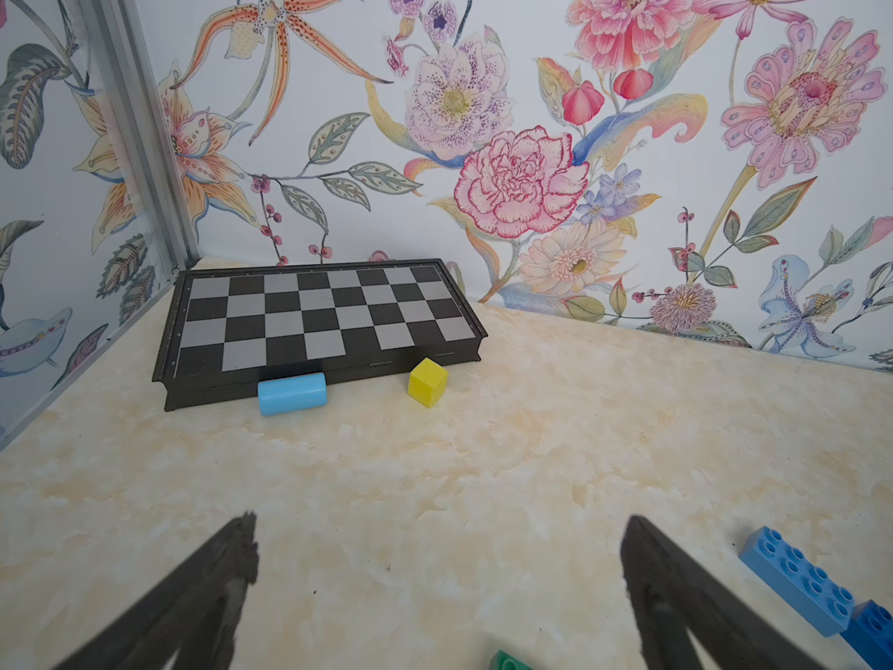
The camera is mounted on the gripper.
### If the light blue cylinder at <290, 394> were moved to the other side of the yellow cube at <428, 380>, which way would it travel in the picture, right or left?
right

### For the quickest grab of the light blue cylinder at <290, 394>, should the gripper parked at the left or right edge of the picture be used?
left

